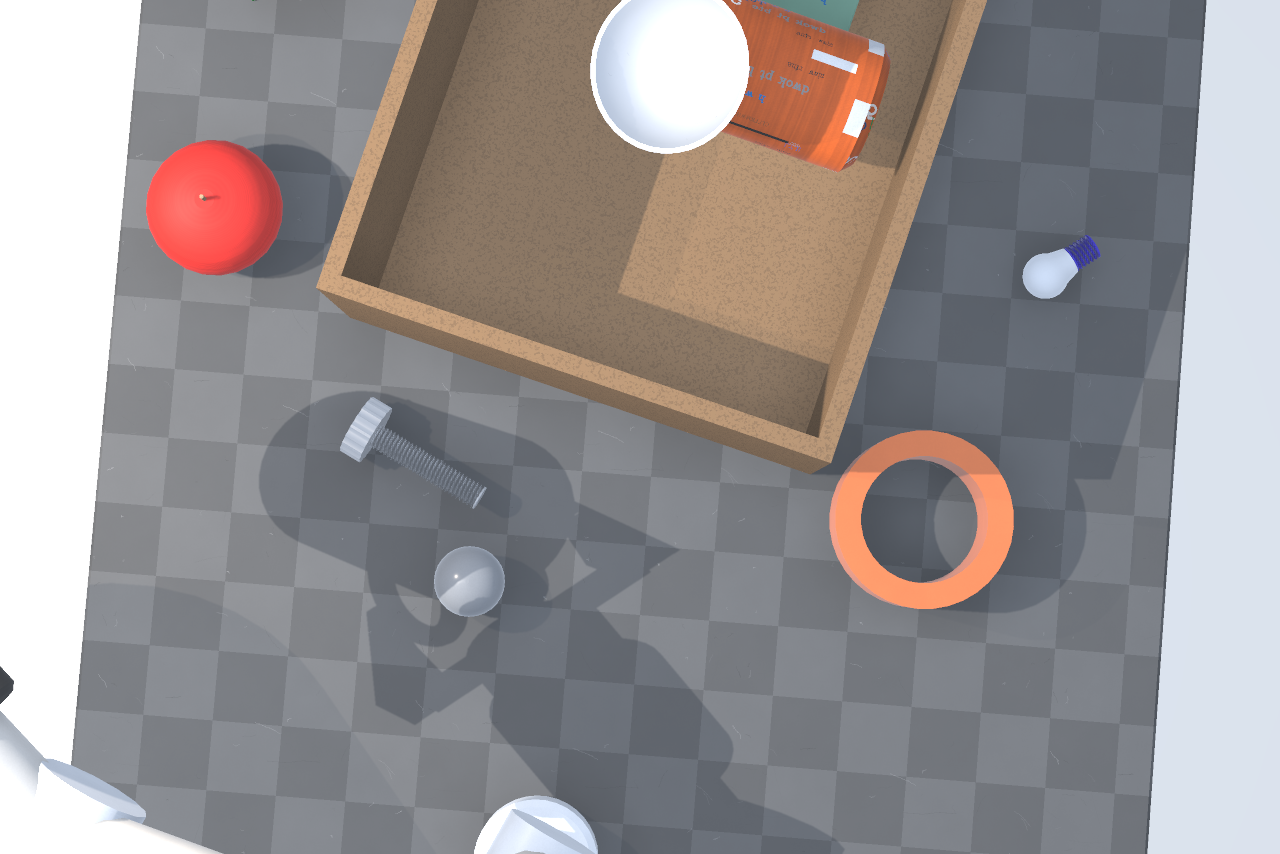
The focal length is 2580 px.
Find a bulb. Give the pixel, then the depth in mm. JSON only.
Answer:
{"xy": [1058, 267], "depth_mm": 1568}

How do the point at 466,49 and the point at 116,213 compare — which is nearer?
the point at 466,49

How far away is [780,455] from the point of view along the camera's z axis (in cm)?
150.1

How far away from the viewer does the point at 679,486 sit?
1.59 metres

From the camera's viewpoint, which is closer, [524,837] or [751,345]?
[524,837]

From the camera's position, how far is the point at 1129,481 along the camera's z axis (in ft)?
5.21

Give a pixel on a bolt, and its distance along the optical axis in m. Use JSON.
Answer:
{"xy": [404, 452], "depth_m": 1.564}

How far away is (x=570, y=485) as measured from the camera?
1587 mm

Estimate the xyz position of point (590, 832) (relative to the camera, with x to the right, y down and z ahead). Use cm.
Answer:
(-3.0, 24.3, 154.6)

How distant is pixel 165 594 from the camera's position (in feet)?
5.19

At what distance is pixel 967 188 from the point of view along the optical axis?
1597mm

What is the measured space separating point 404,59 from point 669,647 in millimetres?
400

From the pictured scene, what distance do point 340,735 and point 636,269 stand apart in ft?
1.11

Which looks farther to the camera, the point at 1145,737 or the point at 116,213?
the point at 116,213

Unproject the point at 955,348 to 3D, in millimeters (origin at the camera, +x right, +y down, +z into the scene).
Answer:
(195, -48, 1591)

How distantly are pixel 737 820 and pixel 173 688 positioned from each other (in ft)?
1.16

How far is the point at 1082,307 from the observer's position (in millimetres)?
1593

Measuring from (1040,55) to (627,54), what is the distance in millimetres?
286

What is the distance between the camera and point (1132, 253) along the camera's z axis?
159.5cm
